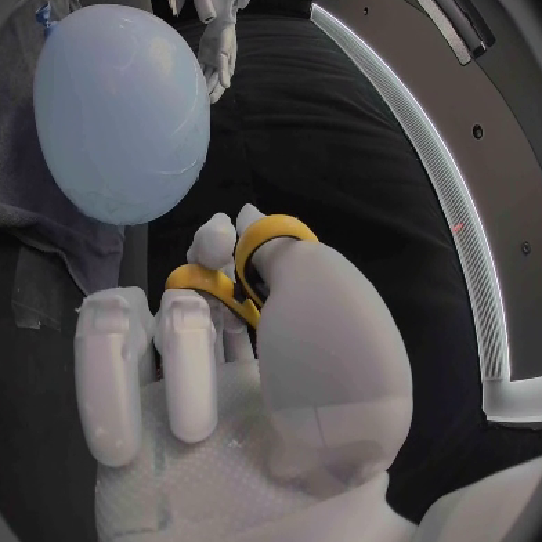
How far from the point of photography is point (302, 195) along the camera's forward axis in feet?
2.684

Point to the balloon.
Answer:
(122, 114)

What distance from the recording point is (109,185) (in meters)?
0.109

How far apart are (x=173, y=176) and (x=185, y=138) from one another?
0.029 m

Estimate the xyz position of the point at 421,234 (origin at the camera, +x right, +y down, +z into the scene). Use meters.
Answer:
(0.899, -0.174, 0.905)

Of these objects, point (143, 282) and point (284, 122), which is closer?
point (143, 282)

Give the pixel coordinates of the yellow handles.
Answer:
(256,266)

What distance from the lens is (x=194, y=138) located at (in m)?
0.145

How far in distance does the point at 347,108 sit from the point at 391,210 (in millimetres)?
664

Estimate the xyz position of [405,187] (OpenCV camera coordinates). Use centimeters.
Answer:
(86.2, -42.1, 96.9)

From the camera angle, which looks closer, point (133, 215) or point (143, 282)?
point (133, 215)

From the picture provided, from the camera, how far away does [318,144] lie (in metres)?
0.915

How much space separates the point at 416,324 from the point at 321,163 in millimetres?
821

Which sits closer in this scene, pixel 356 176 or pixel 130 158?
pixel 130 158

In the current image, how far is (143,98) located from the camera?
9.2 cm

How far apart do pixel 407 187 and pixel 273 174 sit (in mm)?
879

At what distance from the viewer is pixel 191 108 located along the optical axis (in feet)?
0.426

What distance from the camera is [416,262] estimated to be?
33.70 inches

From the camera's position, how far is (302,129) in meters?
0.924
